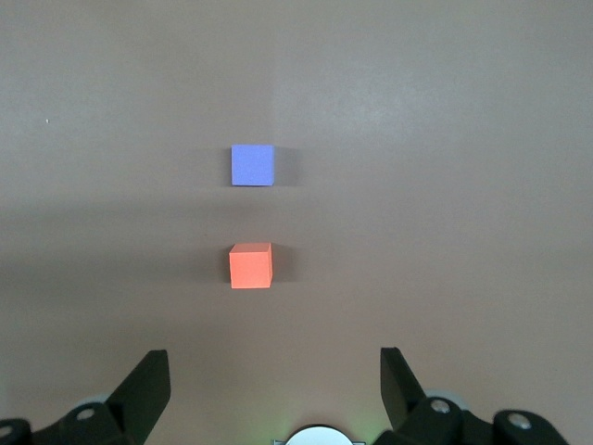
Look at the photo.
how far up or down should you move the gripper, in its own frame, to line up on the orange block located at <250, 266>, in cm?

Down: 5.4 centimetres.

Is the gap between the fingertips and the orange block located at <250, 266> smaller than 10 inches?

No.

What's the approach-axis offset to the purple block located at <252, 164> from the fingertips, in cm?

38.6 centimetres.

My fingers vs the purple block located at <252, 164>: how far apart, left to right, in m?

Left: 0.054 metres.

